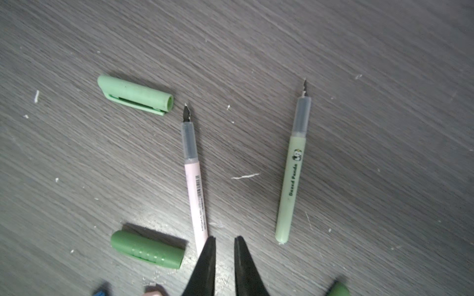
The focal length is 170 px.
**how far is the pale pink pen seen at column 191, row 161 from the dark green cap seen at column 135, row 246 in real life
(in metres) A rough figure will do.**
~0.08 metres

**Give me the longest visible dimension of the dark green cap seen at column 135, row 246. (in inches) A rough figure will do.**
It's 2 inches long.

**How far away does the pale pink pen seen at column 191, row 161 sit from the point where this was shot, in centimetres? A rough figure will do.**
It's 13 centimetres away.

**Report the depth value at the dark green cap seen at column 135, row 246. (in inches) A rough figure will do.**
Estimated at 5 inches.

